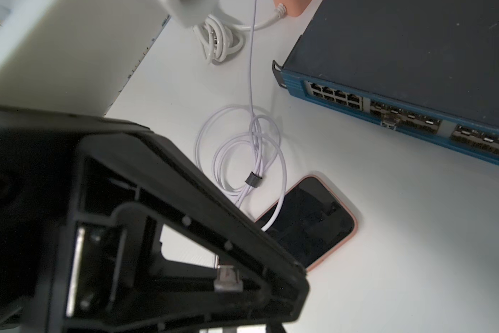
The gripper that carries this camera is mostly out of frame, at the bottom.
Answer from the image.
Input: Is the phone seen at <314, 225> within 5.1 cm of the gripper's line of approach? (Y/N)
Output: N
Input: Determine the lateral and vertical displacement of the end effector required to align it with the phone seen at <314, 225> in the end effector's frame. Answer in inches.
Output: right 3.3 and down 2.0
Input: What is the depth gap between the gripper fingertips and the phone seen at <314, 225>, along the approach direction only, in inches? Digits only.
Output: 5.7
